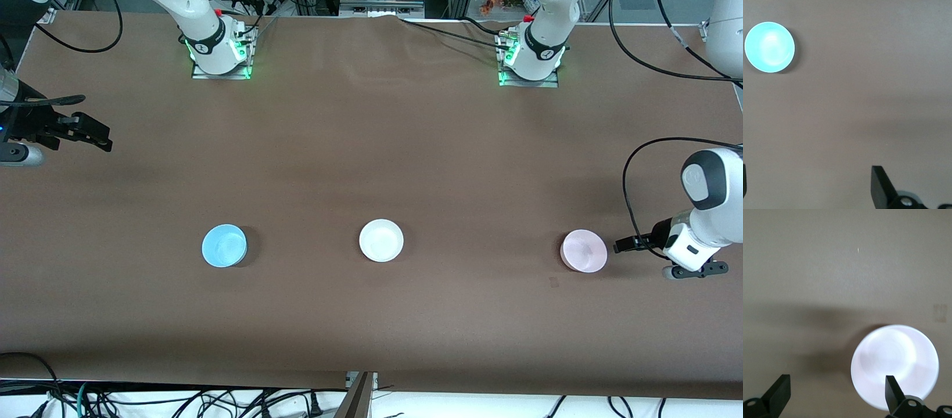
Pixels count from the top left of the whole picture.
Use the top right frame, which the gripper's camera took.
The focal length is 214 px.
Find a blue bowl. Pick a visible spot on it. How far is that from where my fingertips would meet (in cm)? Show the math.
Where the fingertips would meet: at (810, 170), depth ≈ 16.4 cm
Blue bowl: at (769, 47), depth ≈ 54.7 cm
Forward = object depth - fingertip depth = 54.7 - 16.4 = 38.3 cm
Right of the fingertips ≈ -13.1 cm
Down from the fingertips ≈ -17.6 cm
Straight-line distance = √(forward² + right² + down²) = √(38.3² + (-13.1)² + (-17.6)²) = 44.1 cm
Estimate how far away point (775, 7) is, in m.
0.53
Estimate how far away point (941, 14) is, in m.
0.55
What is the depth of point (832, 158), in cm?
60.8
